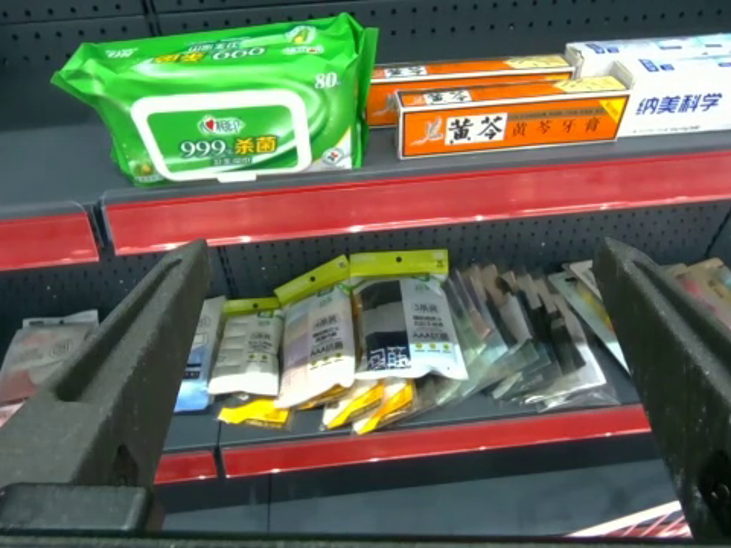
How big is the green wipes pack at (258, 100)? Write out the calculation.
Actual size ≈ 18.6 cm
Opposite edges: (104, 119), (367, 88)
Apparent size = √((367 - 104)² + (119 - 88)²) = 265 px
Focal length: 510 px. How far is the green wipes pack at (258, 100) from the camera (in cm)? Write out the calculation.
Depth = focal length · actual size / apparent size = 510 · 18.6 / 265 = 35.8 cm
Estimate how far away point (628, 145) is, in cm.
42.5
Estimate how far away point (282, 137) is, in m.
0.358
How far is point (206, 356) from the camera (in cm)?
74.0
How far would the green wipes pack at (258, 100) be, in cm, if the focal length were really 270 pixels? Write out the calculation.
Depth = focal length · actual size / apparent size = 270 · 18.6 / 265 = 19.0 cm
